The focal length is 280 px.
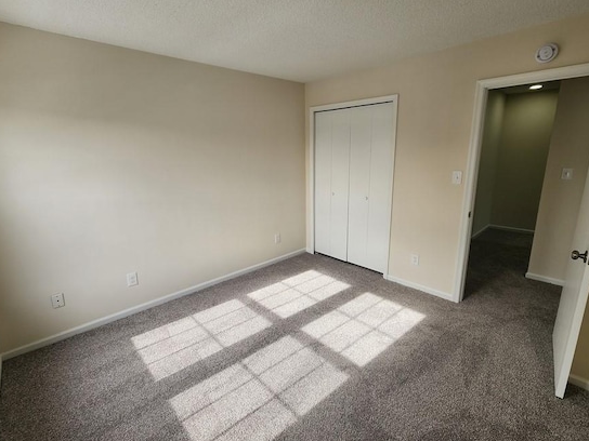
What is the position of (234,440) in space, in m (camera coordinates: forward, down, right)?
(1.50, 1.13, -0.31)

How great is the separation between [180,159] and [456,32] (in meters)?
2.51

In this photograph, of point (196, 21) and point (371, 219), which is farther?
point (371, 219)

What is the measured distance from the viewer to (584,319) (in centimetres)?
173

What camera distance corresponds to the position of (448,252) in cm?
271

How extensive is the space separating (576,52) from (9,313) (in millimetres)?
4328

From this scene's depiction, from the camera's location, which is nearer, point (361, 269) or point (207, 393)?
point (207, 393)

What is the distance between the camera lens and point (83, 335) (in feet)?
7.80

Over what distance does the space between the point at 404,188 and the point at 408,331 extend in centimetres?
138

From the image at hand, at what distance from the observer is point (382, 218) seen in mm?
3205

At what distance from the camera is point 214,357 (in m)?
2.10

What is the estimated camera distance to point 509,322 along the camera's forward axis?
240 centimetres

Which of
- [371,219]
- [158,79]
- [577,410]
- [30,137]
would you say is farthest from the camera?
[371,219]

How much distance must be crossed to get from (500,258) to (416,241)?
1.74 m

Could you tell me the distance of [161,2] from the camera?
1.60 m

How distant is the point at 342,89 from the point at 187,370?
3123 mm

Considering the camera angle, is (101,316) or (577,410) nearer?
(577,410)

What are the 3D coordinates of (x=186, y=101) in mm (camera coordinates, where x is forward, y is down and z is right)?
(2643, -1123, -1004)

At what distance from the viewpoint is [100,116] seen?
2222mm

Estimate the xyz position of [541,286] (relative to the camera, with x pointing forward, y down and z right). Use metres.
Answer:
(2.99, 0.70, 2.63)

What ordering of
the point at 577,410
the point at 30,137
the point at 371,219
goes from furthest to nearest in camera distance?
the point at 371,219 > the point at 30,137 > the point at 577,410

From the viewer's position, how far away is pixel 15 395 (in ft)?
5.93

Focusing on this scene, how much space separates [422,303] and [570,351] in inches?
47.8
